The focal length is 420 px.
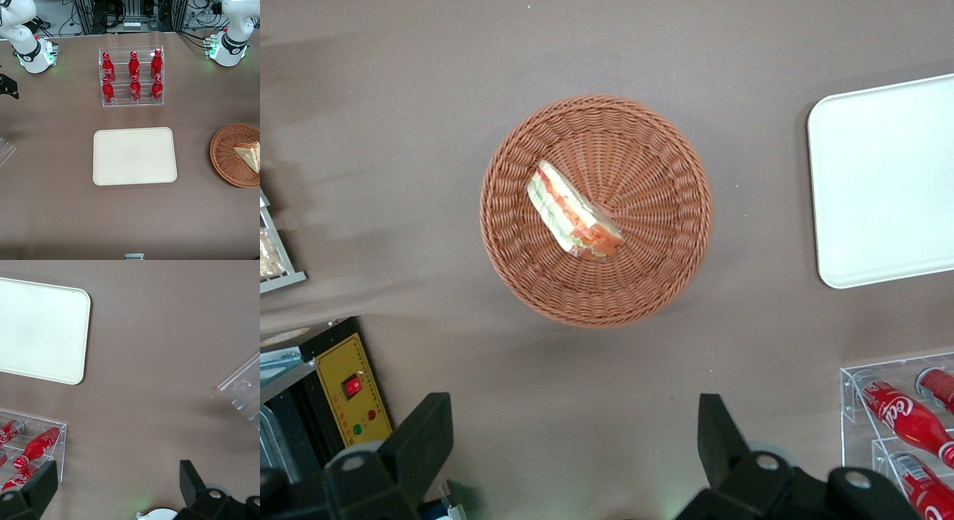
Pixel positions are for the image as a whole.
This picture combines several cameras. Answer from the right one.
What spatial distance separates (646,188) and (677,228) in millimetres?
69

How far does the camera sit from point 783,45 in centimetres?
54.6

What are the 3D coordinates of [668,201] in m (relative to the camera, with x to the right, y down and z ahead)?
(0.079, -0.086, 0.570)

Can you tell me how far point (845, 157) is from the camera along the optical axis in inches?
22.55

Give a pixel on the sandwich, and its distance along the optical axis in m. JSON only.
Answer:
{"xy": [573, 211], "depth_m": 0.477}

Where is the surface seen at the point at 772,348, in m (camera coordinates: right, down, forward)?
(0.244, 0.124, 0.631)

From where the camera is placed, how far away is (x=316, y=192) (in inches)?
22.86

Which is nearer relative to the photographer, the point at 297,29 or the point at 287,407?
the point at 287,407

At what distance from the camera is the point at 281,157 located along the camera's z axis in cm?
57.1

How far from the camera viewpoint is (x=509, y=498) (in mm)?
680

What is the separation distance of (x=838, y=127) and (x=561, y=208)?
392 mm

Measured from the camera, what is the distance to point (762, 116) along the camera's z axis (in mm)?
564

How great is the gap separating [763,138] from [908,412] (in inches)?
15.85

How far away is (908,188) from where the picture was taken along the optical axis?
58.1 cm

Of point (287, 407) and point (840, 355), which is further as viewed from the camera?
point (840, 355)

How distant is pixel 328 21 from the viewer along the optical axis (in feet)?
1.765

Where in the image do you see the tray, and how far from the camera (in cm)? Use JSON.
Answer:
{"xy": [888, 185], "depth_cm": 58.0}

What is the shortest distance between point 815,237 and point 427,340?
58.6 centimetres

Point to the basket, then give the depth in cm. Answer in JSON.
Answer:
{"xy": [677, 272], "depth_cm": 55.7}
